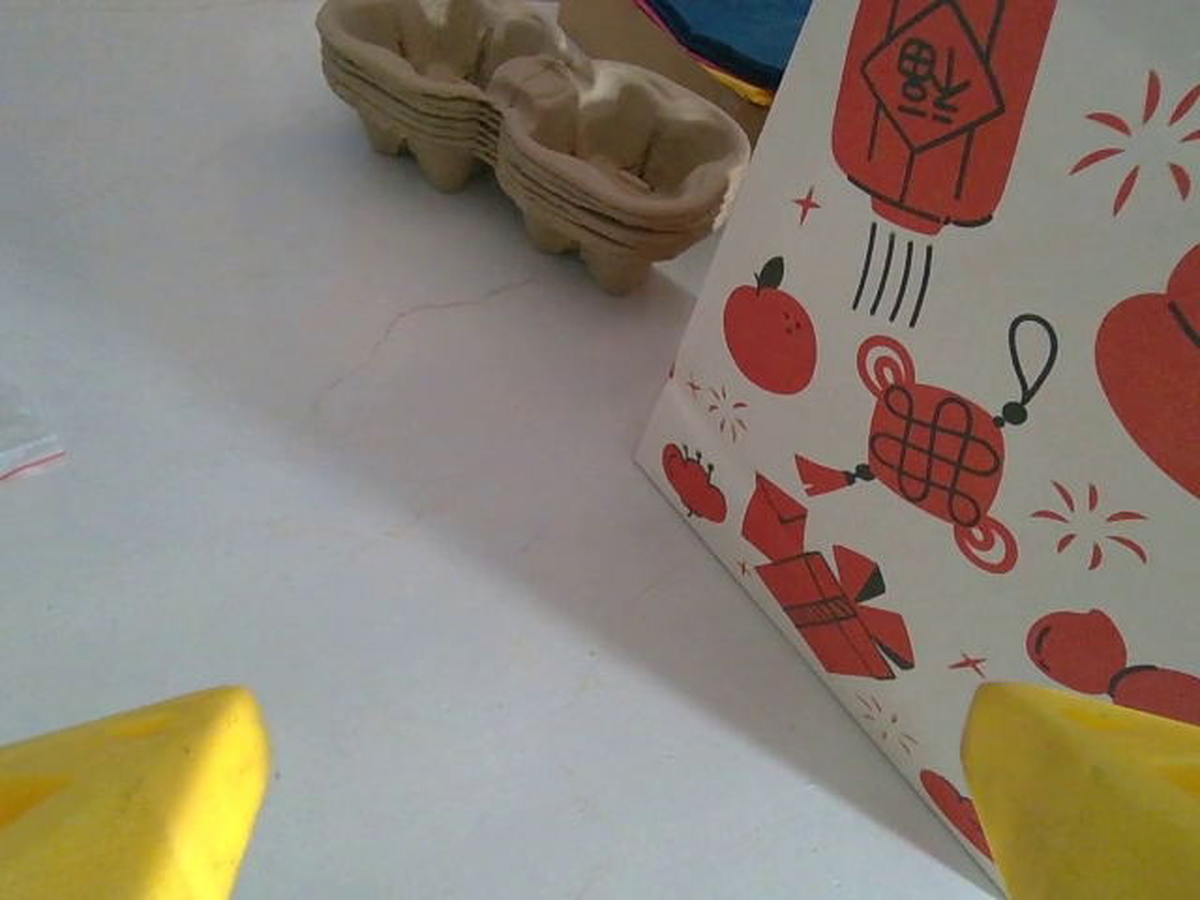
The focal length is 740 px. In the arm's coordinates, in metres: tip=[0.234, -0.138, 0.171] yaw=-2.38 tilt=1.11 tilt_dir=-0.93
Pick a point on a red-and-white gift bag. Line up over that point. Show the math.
Red-and-white gift bag: pixel (927, 420)
Going straight down, the gripper lands at: (493, 884)
Error right in the image ≈ 0.086 m
Error up in the image ≈ 0.086 m
Image right, in the arm's axes = (cos(yaw), sin(yaw)) = (cos(-2.38), sin(-2.38)) = (-0.724, -0.690)
Image up, in the arm's axes = (-sin(yaw), cos(yaw)) = (0.690, -0.724)
Move = error right × image right + error up × image up = 0.086 × (-0.724, -0.690) + 0.086 × (0.690, -0.724) = (-0.003, -0.122) m
Goal = tip + move = (0.234, -0.138) + (-0.003, -0.122) = (0.231, -0.260) m
Length of the move = √((-0.003)² + (-0.122)²) = 0.122 m
Lined up before moving (within 0.02 m)? 0.122 ≥ 0.02, so no
